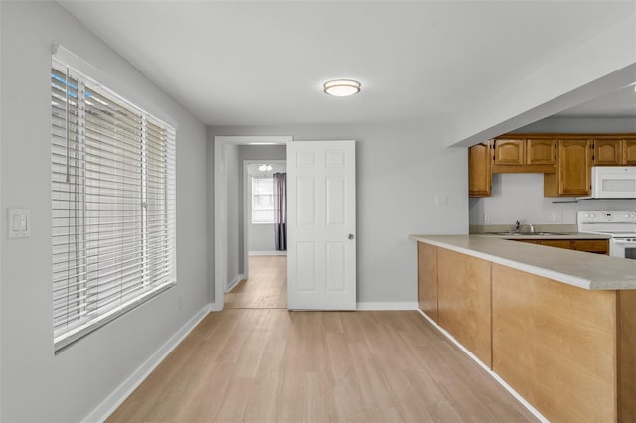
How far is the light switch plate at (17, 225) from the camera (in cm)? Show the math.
Edge pixels: (18, 208), (18, 238)
Physical size ≈ 12.7 cm
Size in the image = 238 - 208 = 30 px
Focal length ≈ 360 px
Depth = focal length * physical size / size in the image = 360 * 12.7 / 30 = 152.4 cm
